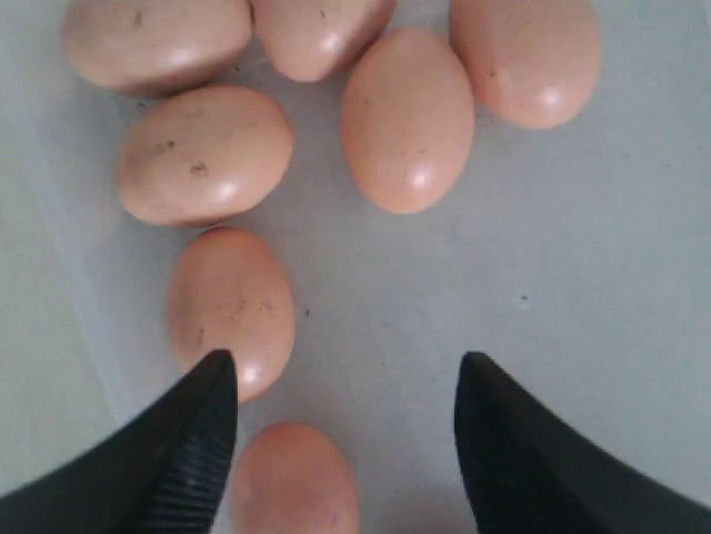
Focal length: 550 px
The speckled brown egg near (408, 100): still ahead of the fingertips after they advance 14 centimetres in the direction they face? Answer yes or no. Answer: No
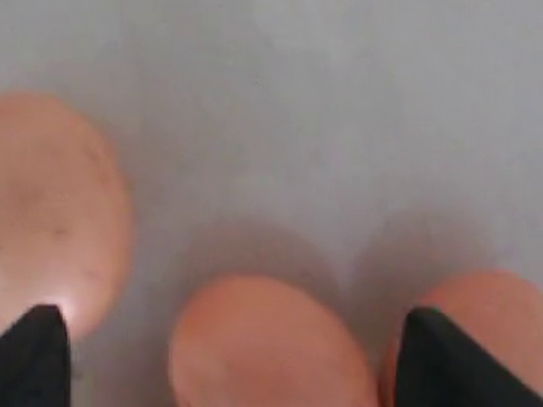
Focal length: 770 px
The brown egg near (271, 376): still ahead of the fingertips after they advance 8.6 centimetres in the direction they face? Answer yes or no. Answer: No
